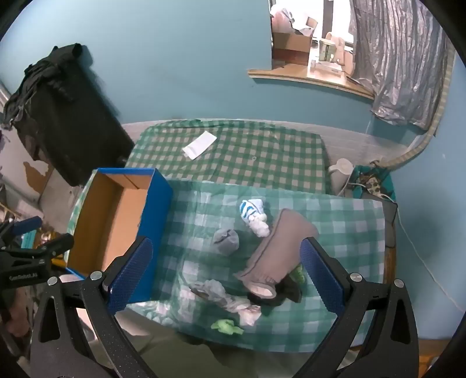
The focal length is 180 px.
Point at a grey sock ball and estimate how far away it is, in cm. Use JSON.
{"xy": [225, 240], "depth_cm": 35.9}
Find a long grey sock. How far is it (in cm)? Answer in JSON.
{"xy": [276, 247], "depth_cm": 32.9}
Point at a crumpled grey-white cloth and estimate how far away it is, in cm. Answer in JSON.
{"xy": [224, 296], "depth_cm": 30.1}
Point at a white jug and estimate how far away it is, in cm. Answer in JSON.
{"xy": [342, 169], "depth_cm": 91.4}
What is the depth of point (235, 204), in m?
0.440
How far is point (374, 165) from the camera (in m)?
0.961
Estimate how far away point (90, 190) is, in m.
0.405
